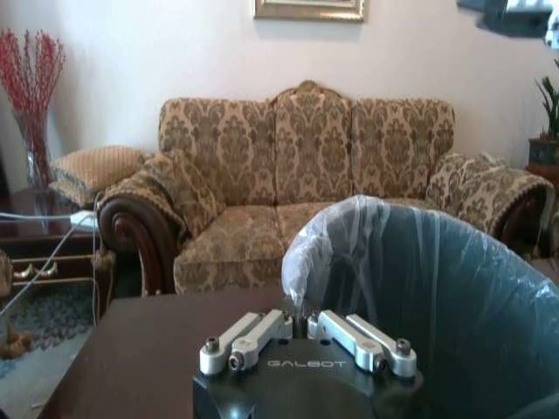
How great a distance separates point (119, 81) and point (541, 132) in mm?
3498

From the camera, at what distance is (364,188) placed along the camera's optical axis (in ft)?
6.077

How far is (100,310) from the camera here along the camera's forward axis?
4.830ft

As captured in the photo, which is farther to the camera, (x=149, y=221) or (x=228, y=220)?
(x=228, y=220)

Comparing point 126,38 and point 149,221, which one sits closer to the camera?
point 149,221

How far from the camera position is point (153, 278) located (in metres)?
1.378

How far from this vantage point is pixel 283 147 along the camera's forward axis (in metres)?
1.943

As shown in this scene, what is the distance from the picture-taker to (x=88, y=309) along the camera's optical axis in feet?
5.718

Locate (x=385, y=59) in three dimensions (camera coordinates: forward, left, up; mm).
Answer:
(2216, -806, 877)

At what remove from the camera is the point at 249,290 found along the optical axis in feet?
3.400

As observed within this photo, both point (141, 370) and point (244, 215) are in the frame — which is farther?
point (244, 215)

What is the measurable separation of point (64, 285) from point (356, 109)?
196.3cm

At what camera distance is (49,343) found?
1.547 metres

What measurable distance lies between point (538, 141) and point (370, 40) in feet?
4.995

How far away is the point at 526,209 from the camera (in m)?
1.534

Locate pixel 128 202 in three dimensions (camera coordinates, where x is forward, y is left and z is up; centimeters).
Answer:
(131.3, 71.4, 2.2)

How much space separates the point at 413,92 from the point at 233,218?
5.442 feet
